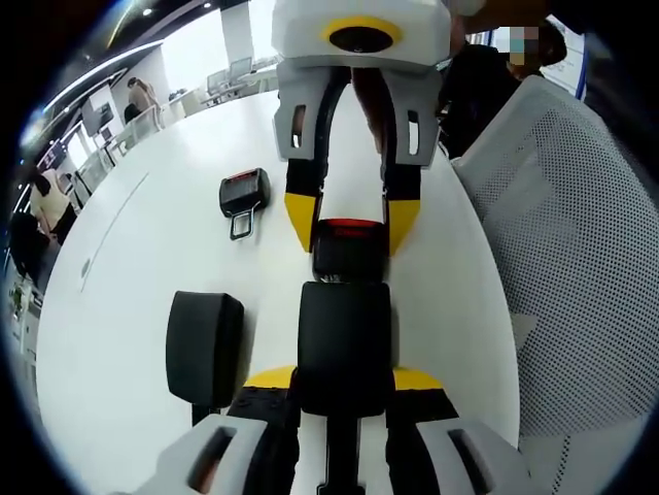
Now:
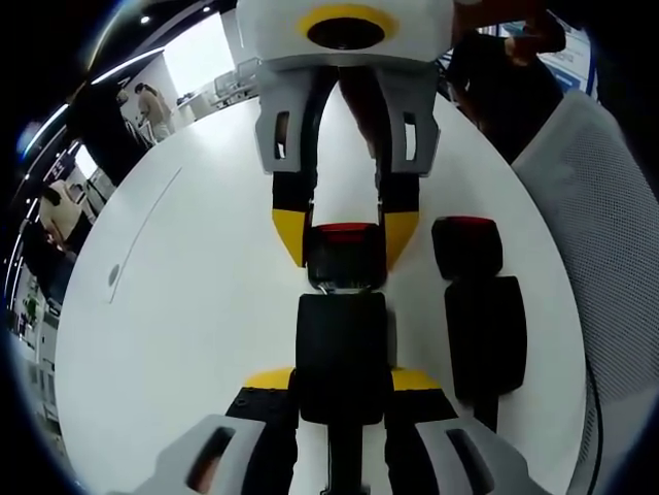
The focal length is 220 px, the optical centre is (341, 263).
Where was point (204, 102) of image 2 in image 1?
[195, 99]
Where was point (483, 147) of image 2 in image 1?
hidden
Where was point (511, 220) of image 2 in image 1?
[431, 216]
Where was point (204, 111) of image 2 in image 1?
[194, 109]
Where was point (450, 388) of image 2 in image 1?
hidden
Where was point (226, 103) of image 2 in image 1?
[216, 102]
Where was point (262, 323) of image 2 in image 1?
[167, 304]
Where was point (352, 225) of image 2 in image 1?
moved
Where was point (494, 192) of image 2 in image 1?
hidden
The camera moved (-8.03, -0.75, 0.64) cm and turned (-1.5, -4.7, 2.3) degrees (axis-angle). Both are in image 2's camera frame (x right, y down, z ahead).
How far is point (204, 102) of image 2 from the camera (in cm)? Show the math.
Match in image 1: (195, 99)
Lens distortion: too large to triangulate
Depth ≈ 240.9 cm
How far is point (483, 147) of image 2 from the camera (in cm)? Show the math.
Match in image 1: hidden, so can't triangulate
Depth ≈ 24.8 cm
